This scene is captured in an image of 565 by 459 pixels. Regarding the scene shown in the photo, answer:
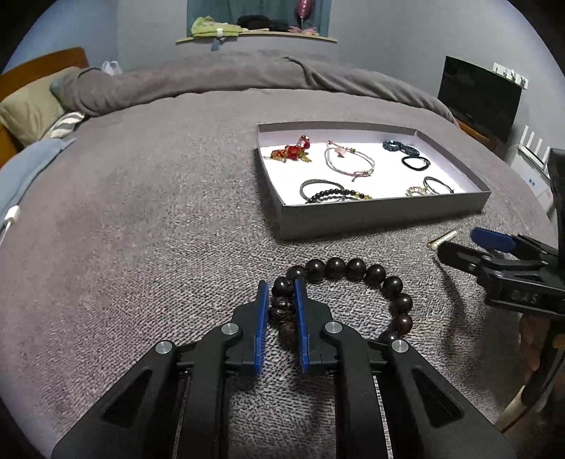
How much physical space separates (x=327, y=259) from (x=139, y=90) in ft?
2.89

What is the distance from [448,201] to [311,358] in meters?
0.21

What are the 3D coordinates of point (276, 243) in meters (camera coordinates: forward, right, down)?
(0.166, -0.005, 0.008)

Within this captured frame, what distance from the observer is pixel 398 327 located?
4.30 inches

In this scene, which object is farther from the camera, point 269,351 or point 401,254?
point 401,254

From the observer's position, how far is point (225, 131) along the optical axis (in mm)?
335

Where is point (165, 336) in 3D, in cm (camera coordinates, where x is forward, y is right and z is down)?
(10.2, -6.8, 6.0)

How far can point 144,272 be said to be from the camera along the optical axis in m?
0.14

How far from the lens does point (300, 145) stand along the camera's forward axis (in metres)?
0.26

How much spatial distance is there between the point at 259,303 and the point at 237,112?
1.462ft

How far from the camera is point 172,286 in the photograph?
0.13m

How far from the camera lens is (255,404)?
0.280 feet

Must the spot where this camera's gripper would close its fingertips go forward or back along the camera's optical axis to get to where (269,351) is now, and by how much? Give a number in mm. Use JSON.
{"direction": "back", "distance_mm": 26}

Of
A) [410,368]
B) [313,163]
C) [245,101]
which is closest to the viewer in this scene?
[410,368]

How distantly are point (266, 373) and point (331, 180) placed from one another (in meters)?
0.20

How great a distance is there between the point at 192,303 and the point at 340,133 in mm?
302

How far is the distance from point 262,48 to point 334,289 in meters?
2.39

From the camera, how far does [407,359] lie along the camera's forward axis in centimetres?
5.5

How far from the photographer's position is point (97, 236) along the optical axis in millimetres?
164

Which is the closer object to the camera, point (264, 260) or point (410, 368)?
point (410, 368)

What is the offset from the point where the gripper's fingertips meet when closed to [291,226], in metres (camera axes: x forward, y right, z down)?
(0.028, 0.007, -0.040)

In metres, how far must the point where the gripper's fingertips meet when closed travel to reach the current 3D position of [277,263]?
0.03

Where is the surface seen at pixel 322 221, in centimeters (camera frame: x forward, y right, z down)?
(15.9, 2.9, -0.8)

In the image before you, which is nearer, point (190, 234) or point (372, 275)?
point (372, 275)

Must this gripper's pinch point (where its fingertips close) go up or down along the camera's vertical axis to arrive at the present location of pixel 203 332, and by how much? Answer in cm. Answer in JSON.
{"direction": "down", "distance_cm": 2.1}

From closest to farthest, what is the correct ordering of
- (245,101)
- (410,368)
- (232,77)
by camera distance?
(410,368) < (245,101) < (232,77)

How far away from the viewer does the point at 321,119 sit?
1.294 feet
